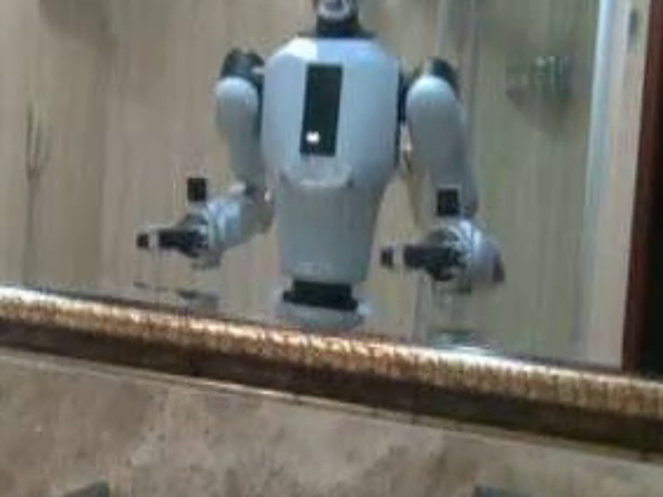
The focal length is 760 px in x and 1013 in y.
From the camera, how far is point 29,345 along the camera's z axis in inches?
29.20

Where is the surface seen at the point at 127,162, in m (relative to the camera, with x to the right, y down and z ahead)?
(-0.870, -0.268, 3.179)

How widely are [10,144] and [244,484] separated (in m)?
2.110

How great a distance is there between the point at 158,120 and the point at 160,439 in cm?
256.8

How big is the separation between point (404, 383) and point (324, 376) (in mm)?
71

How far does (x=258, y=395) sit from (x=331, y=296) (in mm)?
879

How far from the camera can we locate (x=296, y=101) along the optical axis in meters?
1.533

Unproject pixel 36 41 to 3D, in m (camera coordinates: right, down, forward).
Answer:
(-1.050, -0.549, 2.626)

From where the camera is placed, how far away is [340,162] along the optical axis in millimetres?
1517

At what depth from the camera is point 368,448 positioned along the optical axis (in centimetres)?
69.9

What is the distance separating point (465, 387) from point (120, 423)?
327 millimetres

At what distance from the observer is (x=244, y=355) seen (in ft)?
2.304

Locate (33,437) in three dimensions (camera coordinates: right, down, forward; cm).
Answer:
(-30.1, 14.3, 74.3)

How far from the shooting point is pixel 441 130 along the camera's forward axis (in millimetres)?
1522

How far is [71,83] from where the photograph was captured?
2.886 metres

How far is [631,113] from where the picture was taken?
2184 millimetres

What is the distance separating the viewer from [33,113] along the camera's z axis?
8.737 ft
